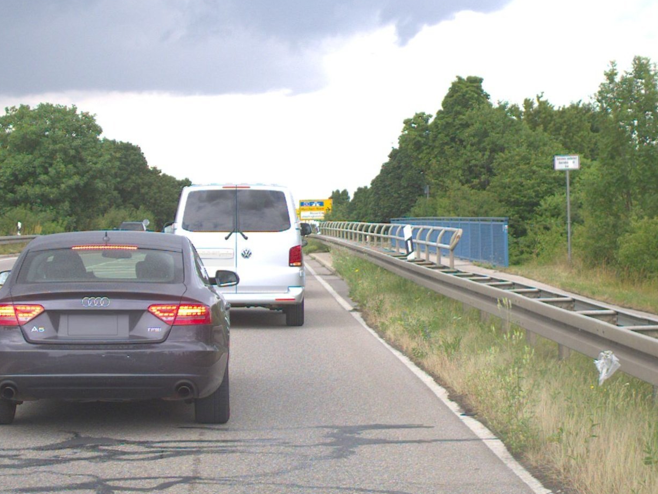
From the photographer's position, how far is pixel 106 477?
10.8 m

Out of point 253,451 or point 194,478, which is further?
point 253,451

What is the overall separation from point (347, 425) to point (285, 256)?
11164 millimetres

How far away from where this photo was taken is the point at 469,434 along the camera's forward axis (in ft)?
42.7

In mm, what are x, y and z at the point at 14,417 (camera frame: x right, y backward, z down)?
(-2217, -12996, 1193)

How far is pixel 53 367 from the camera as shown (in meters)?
12.3

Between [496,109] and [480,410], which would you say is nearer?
[480,410]

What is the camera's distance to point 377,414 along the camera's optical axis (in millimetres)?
14320

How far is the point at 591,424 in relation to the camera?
1154 centimetres

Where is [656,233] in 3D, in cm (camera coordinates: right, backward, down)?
(626, -3553, -26)

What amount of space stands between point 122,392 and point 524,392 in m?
3.21

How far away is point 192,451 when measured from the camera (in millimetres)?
11961

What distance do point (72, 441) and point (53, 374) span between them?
0.47 m

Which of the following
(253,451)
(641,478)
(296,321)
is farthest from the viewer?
(296,321)

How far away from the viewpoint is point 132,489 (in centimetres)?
1039

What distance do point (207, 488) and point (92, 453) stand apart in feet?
6.13

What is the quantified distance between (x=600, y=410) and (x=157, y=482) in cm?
322

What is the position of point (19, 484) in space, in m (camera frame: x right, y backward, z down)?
(-1.80, -10.69, 1.37)

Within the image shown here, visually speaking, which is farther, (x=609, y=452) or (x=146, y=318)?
(x=146, y=318)

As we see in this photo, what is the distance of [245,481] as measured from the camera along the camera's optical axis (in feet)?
34.8

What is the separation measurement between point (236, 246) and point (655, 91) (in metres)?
17.9

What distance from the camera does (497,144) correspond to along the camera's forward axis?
7927 centimetres

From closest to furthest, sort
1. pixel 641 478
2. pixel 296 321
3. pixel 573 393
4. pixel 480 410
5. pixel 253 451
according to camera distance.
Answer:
pixel 641 478, pixel 253 451, pixel 573 393, pixel 480 410, pixel 296 321
